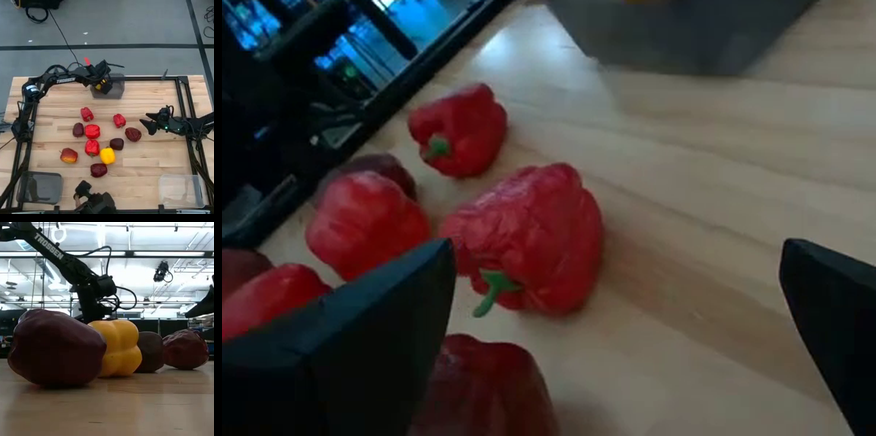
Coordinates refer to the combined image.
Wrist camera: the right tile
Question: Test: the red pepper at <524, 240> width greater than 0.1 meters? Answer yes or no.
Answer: No

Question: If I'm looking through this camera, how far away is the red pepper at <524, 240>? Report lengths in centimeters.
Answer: 20.4 centimeters

